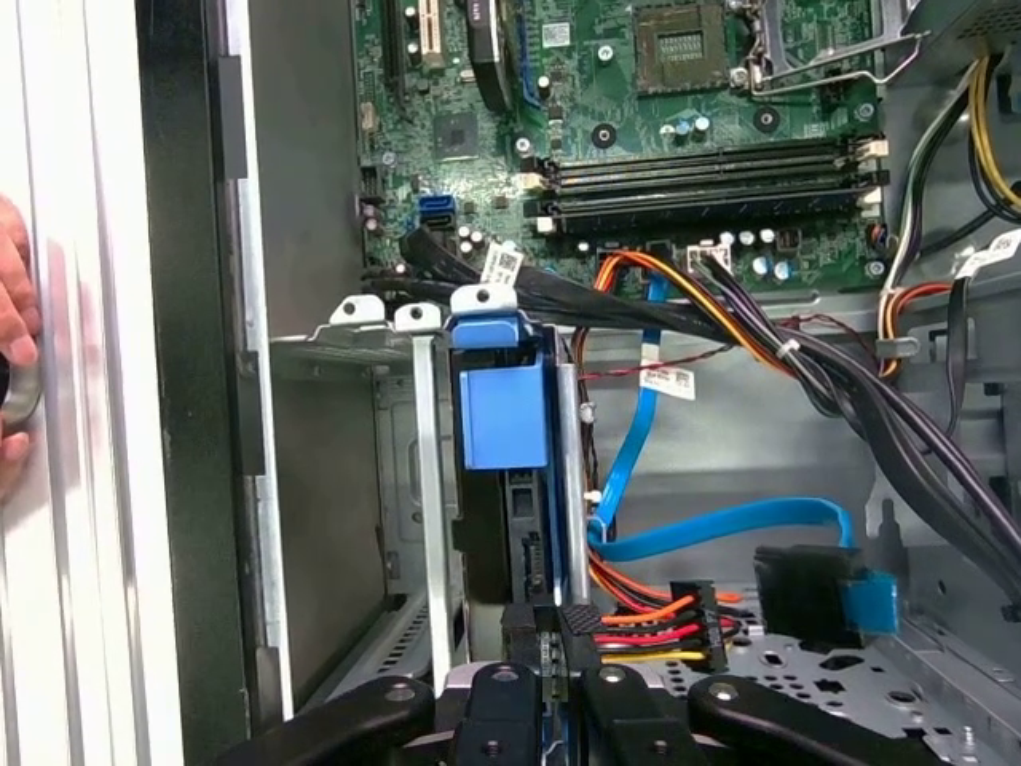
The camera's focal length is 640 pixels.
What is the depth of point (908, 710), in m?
0.205
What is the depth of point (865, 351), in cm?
29.4
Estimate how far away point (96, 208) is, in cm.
35.2
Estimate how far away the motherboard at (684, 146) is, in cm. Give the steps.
Actual size ≈ 24.1 cm
Opposite edges: (359, 146), (884, 146)
Apparent size = 884 − 359 = 525 px
Depth = focal length × actual size ÷ apparent size = 640 × 24.1 ÷ 525 = 29.4 cm
